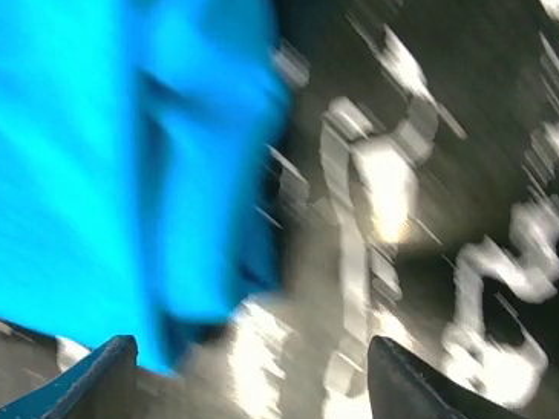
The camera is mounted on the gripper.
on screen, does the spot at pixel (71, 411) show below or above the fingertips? In the image, the spot at pixel (71, 411) is below the fingertips.
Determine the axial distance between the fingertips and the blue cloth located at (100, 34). The blue cloth: 8.0 cm.
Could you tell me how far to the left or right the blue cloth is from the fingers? Around 4.3 cm to the left.
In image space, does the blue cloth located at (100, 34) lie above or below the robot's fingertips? In the photo, the blue cloth located at (100, 34) is above the robot's fingertips.
